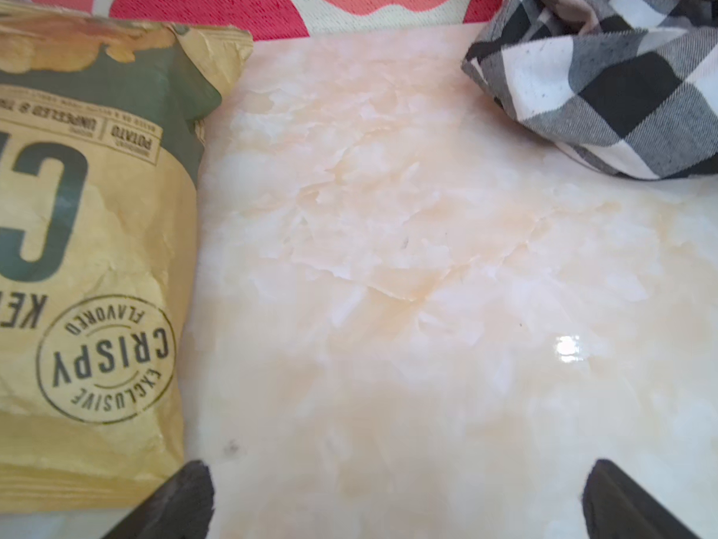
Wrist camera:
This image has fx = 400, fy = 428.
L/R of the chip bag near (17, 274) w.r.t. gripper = Left.
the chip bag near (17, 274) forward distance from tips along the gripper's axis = 0.065 m.
